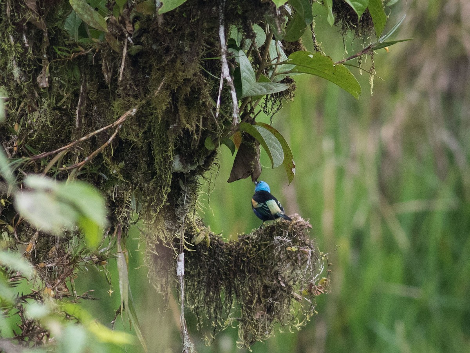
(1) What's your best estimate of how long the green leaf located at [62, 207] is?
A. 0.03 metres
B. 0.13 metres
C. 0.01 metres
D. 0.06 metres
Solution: B
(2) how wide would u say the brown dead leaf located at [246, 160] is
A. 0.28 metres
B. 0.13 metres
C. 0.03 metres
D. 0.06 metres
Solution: D
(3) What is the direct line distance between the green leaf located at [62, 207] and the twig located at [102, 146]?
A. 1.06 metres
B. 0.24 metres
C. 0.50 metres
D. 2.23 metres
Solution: C
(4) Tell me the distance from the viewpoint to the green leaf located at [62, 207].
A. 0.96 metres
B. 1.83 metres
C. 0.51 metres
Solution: A
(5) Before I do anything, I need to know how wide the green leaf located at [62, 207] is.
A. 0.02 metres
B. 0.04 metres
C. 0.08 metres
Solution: C
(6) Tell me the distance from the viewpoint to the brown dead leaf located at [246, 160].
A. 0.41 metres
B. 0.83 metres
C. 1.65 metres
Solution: C
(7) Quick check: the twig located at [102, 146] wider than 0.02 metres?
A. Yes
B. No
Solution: B
